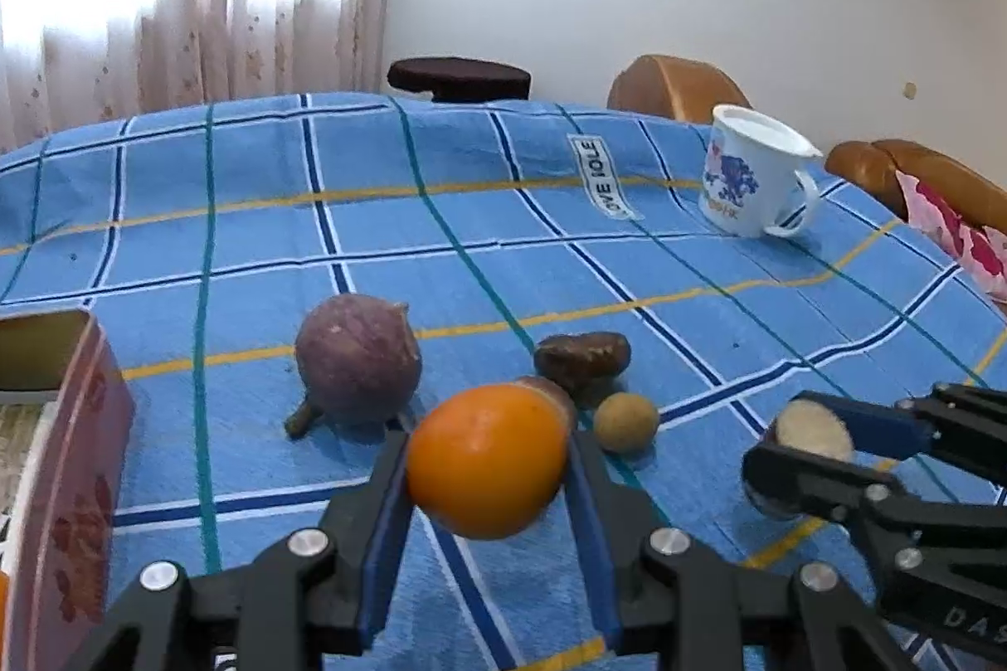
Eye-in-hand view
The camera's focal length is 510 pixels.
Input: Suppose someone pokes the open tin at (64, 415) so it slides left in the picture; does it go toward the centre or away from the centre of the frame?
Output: away from the centre
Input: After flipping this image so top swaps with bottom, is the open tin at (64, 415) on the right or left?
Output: left
